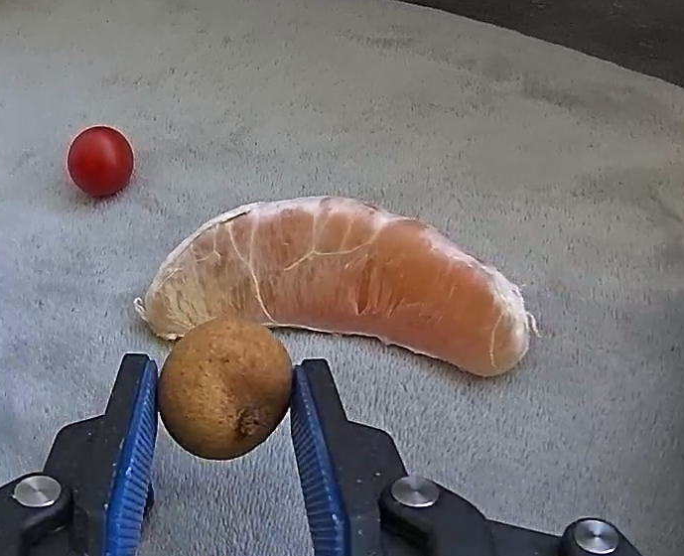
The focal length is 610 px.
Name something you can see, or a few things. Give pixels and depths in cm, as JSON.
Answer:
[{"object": "small brown round fruit", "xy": [225, 401], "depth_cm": 11.1}, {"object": "peeled pomelo segment", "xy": [341, 283], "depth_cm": 17.0}]

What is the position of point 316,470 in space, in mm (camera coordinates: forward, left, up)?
(91, 3, -29)

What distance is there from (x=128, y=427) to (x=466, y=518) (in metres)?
0.053

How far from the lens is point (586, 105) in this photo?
0.214m

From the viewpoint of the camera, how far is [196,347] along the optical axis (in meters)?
0.114

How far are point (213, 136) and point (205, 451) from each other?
14.0cm

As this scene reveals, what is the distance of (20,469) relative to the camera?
152 millimetres

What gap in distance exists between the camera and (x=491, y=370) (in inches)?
6.24

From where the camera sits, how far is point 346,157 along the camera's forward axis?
8.25 inches

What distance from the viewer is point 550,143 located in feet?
0.675

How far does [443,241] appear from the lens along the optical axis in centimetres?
16.1

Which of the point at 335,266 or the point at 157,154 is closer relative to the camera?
the point at 335,266

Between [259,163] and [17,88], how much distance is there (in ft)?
0.459

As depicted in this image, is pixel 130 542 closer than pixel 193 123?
Yes

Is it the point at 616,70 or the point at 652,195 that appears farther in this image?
the point at 616,70

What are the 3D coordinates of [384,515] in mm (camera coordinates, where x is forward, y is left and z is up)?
(79, -7, -32)

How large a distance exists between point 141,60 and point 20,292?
0.410ft

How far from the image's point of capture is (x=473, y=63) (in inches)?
9.10
